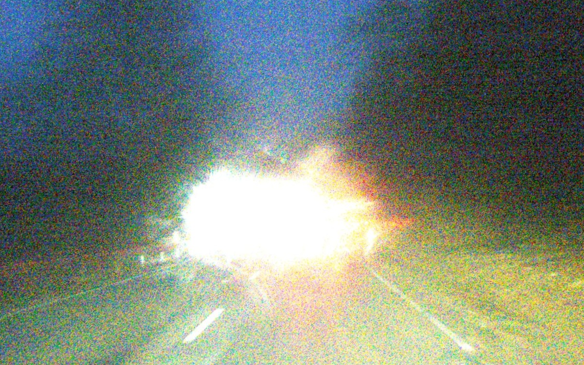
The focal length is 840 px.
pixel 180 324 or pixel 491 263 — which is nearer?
pixel 180 324

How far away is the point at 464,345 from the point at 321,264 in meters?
24.0

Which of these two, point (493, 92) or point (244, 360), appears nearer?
point (244, 360)

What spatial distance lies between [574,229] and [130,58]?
2971cm

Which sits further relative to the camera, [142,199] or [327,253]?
[142,199]

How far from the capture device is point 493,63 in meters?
27.3

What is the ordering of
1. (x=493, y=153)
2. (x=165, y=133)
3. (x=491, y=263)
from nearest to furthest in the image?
1. (x=491, y=263)
2. (x=493, y=153)
3. (x=165, y=133)

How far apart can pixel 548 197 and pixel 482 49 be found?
556cm

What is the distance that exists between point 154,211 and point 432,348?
3691 cm

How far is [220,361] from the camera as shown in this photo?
361 inches

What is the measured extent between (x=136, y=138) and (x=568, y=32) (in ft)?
98.1

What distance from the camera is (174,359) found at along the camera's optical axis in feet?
30.1

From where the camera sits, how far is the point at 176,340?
11329 mm

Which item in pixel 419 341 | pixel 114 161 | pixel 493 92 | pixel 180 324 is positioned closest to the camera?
pixel 419 341

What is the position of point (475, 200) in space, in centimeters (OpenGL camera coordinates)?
(758, -69, -3433)

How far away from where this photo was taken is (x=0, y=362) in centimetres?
992

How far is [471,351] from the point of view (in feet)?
33.7

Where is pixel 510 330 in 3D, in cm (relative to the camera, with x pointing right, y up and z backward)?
(292, -188, -1103)

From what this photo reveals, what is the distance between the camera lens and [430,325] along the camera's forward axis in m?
12.6

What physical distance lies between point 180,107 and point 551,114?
38.9 metres

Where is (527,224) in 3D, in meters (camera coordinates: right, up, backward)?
(7.65, -1.30, -26.94)

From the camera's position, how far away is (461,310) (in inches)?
532

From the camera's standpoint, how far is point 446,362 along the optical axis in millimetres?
9020
